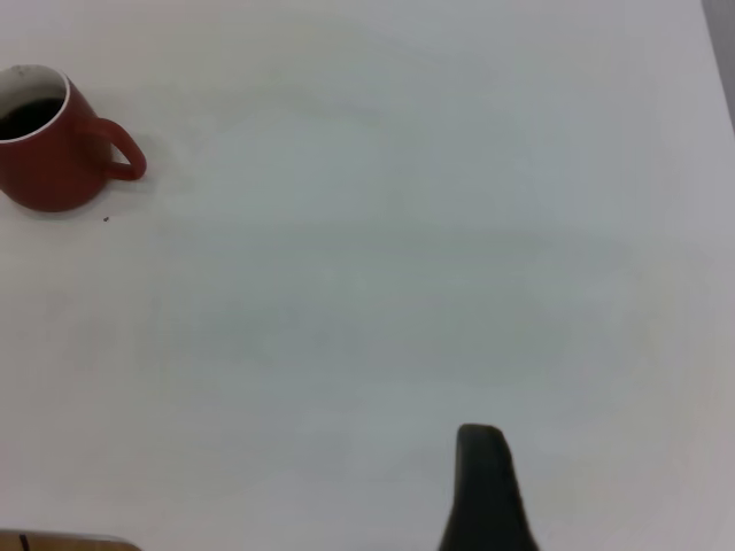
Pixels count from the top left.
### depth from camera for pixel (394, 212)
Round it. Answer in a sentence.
In this image, the depth of pixel (394, 212) is roughly 23 in.

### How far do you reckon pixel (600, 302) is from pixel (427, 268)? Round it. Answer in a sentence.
The vector from pixel (600, 302) to pixel (427, 268) has a length of 5 in.

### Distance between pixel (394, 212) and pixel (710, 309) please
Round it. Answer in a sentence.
A string stretched from pixel (394, 212) to pixel (710, 309) would measure 10 in.

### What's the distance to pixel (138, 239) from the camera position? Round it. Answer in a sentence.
The distance between the lens and pixel (138, 239) is 23 in.

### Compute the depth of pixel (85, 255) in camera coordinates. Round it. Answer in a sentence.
Relative to the camera, pixel (85, 255) sits at a depth of 22 in.

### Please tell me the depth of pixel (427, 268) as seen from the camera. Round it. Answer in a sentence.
Pixel (427, 268) is at a depth of 22 in.

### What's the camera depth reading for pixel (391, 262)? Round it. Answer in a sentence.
From the viewpoint of this photo, pixel (391, 262) is 22 in away.

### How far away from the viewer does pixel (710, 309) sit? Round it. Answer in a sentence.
The camera depth at pixel (710, 309) is 21 in.

